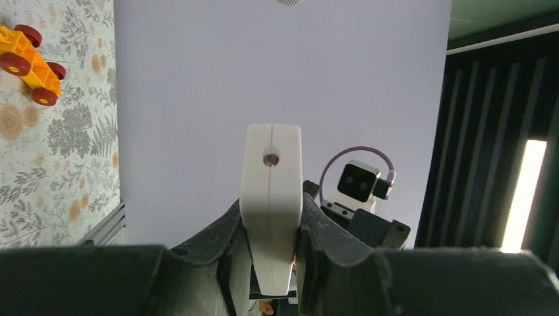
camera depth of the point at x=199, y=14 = 73.5 cm
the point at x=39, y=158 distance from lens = 42.1 cm
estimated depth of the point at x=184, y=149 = 78.9 cm
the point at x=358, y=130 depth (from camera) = 86.1 cm
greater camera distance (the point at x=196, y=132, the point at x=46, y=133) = The point at x=196, y=132
